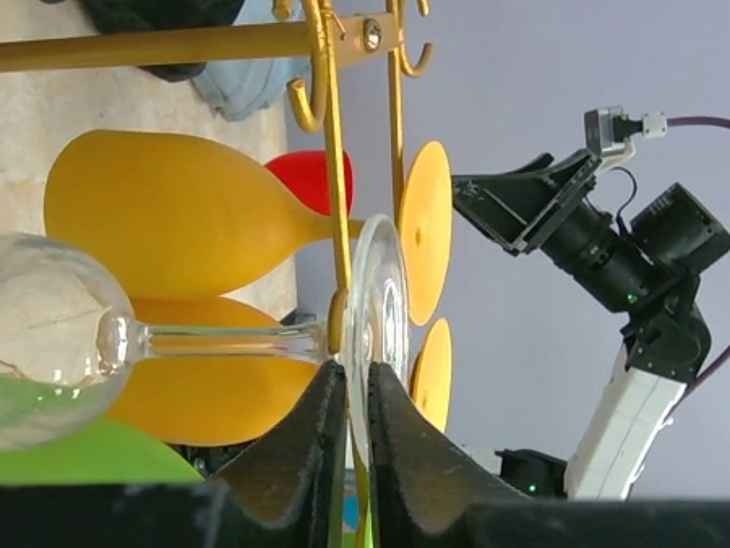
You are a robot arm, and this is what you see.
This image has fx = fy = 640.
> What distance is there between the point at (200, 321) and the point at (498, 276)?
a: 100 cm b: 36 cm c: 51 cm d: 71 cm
d
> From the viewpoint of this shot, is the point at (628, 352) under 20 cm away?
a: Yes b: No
b
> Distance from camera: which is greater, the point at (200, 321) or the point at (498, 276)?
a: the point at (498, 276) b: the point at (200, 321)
a
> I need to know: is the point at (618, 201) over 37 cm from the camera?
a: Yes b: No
a
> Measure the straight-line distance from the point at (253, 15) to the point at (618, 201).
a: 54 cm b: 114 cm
a
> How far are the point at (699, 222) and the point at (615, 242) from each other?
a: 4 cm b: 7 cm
b
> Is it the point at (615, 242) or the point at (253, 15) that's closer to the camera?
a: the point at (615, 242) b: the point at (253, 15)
a
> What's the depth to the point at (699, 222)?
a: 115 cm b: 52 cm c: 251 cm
b
